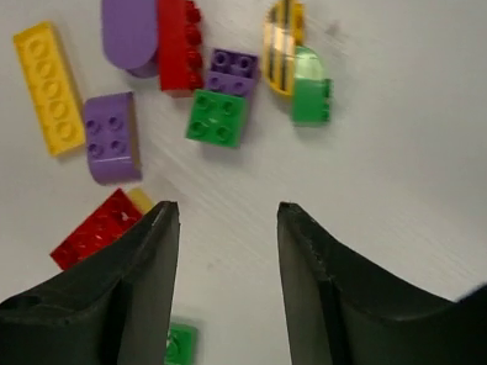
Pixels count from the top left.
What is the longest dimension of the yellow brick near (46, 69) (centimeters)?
9.3 centimeters.
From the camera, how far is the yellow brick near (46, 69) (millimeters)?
349 millimeters.
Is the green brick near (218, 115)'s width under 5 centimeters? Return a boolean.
True
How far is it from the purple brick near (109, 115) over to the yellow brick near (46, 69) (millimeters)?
66 millimeters.
